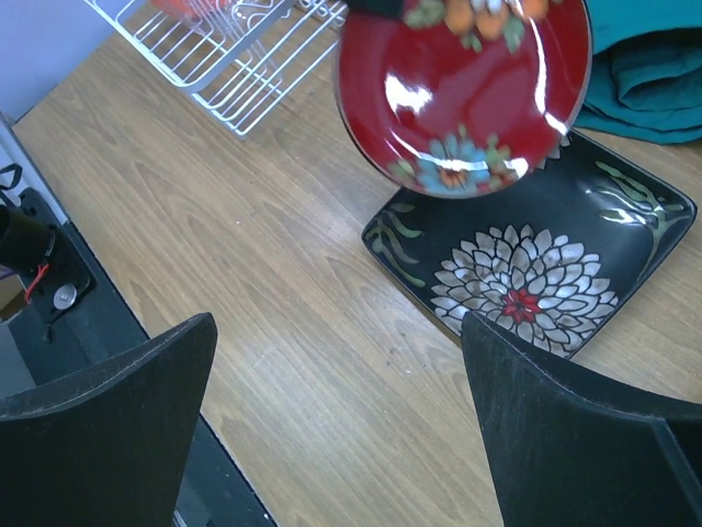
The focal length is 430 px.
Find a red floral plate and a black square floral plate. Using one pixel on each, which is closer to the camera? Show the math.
Red floral plate: pixel (459, 109), depth ≈ 28.7 cm
Black square floral plate: pixel (544, 255), depth ≈ 34.8 cm
Compare the depths: 28.7 < 34.8
Answer: red floral plate
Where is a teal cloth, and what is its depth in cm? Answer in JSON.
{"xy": [644, 90], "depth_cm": 36.5}
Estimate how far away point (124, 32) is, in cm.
48.4
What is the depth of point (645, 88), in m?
0.365
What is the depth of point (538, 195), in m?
0.366
